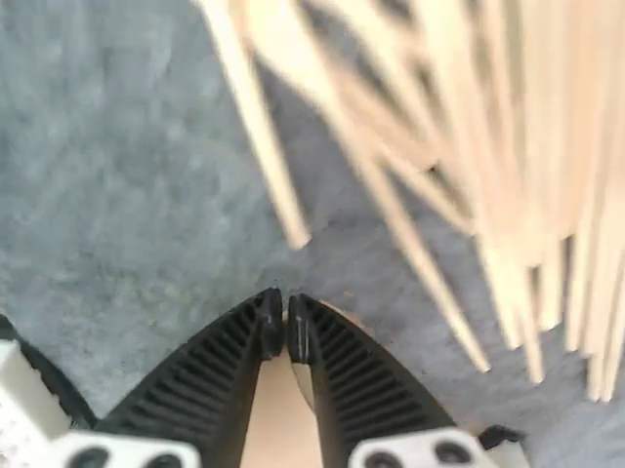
camera depth of pixel x=412, y=51: 10.9 centimeters
sensor-to-pixel x=237, y=138 distance: 12.3 centimeters
d(pixel x=389, y=200, pixel x=412, y=51): 4.1 centimeters
dist pixel x=237, y=138 to pixel x=483, y=296: 10.8 centimeters
camera range to pixel x=341, y=151: 12.7 centimeters
further back: pixel x=389, y=200 or pixel x=483, y=296: pixel x=483, y=296
